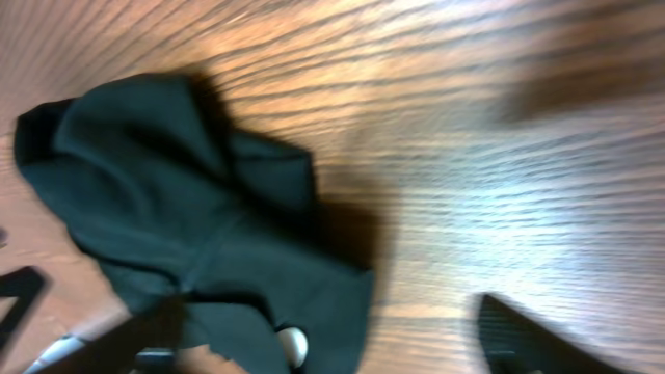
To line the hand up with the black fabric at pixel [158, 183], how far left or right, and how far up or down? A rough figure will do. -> left 9 centimetres and up 0 centimetres
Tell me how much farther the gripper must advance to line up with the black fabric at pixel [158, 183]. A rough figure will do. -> 8 centimetres
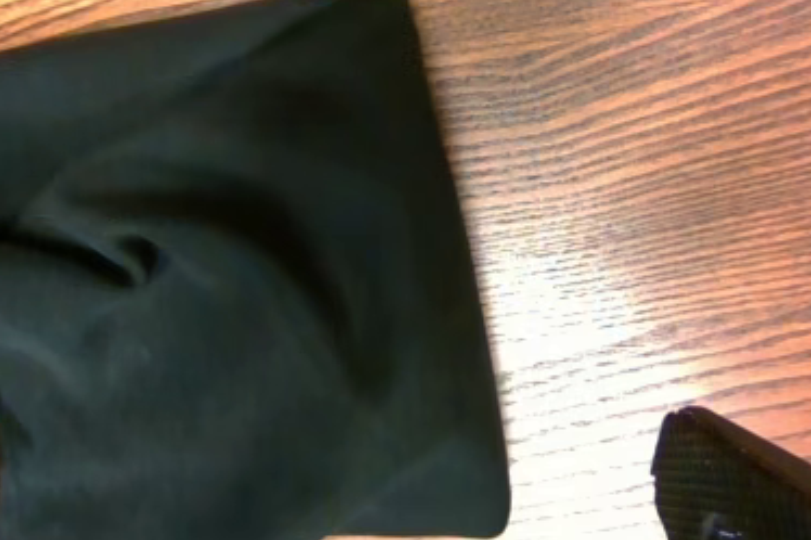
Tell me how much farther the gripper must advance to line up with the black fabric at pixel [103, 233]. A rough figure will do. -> 11 centimetres
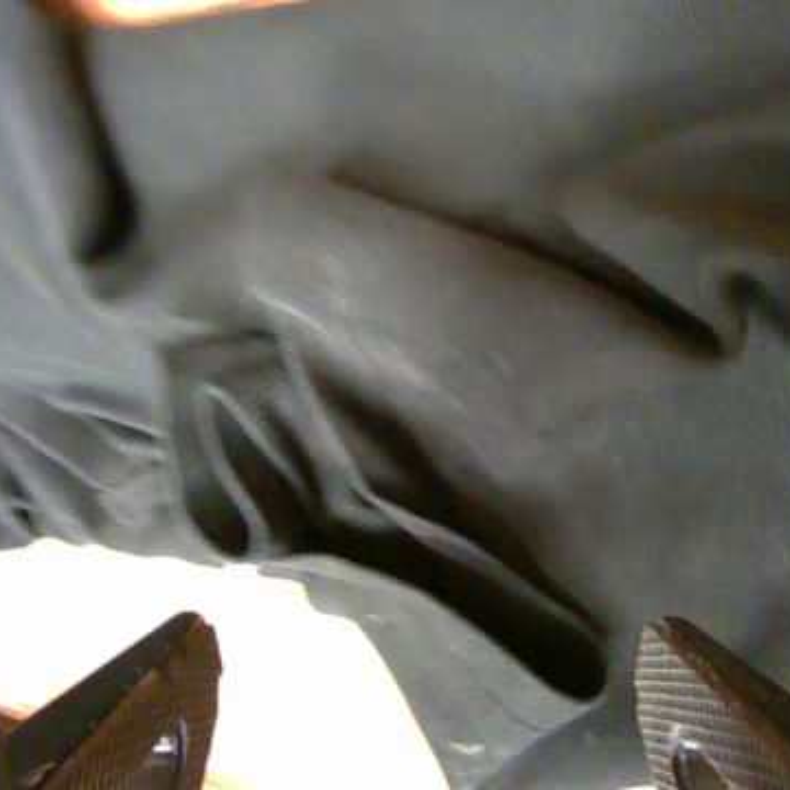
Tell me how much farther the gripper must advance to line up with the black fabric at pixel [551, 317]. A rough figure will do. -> 5 centimetres
